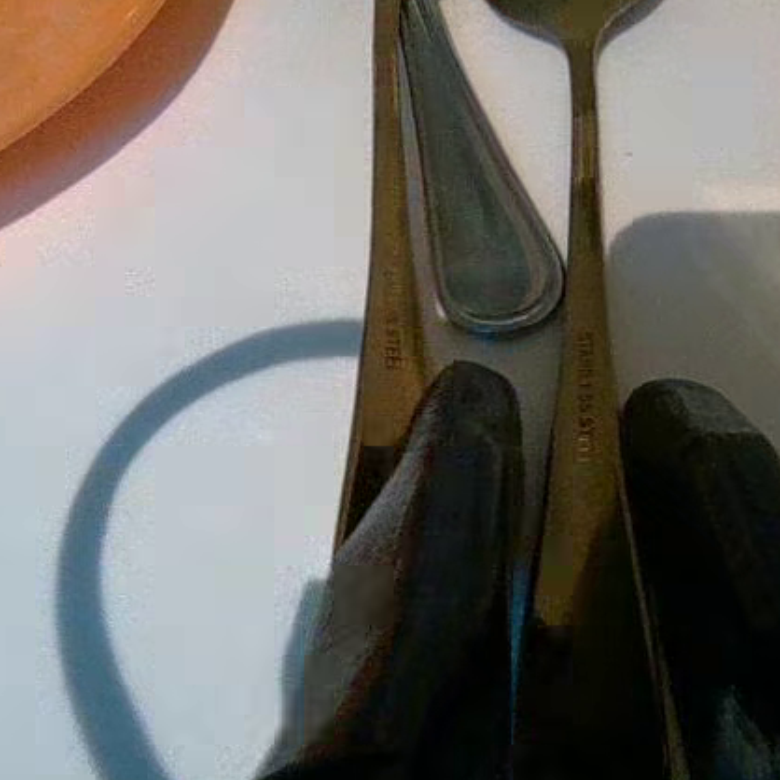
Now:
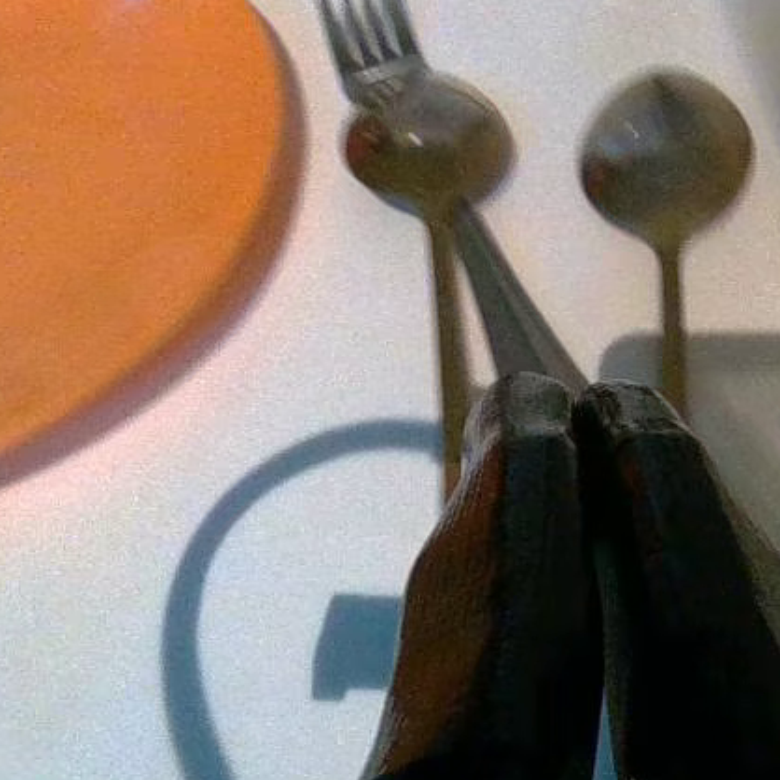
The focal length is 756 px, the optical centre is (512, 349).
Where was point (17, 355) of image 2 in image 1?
out of view
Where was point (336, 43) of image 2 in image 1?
out of view
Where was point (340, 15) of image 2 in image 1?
out of view
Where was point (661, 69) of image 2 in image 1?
out of view
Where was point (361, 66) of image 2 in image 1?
out of view
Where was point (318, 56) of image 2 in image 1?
out of view
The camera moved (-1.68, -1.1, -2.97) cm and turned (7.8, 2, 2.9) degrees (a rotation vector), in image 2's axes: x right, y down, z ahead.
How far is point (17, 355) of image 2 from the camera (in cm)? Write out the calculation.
In image 1: out of view, so can't triangulate
Estimated depth ≈ 16.1 cm
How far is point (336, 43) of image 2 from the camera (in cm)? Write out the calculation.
In image 1: out of view, so can't triangulate
Estimated depth ≈ 23.5 cm
